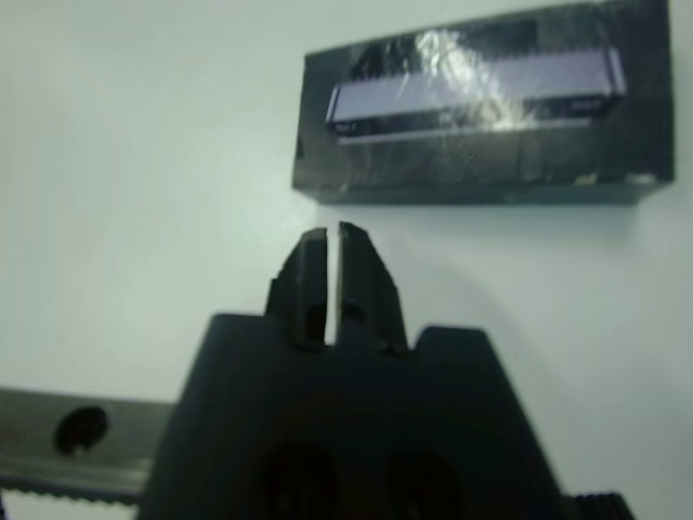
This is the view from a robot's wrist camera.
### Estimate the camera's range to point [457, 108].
About 9.8 centimetres.

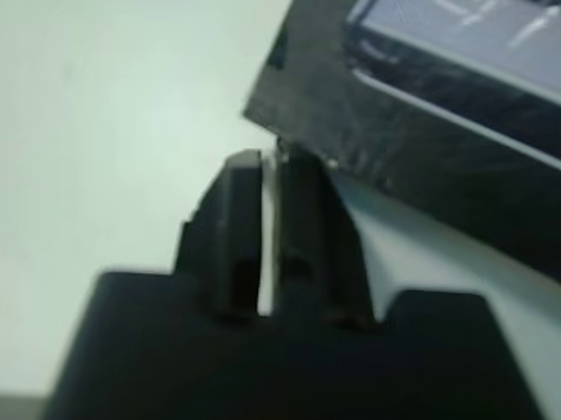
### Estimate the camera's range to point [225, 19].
About 11.9 centimetres.

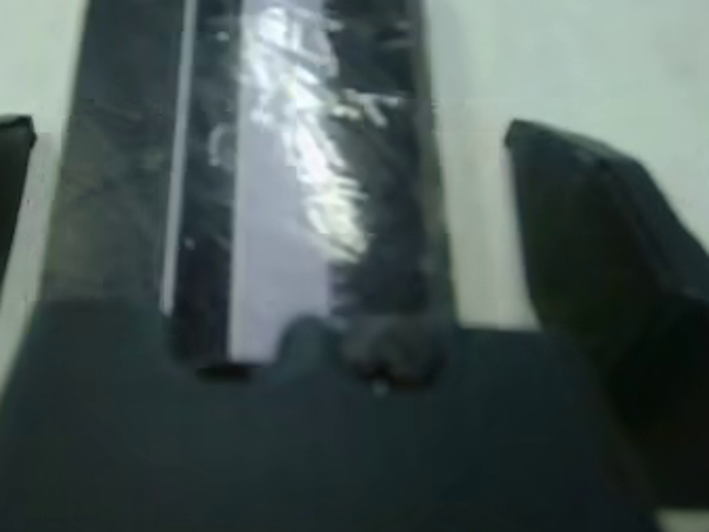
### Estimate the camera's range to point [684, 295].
About 7.7 centimetres.

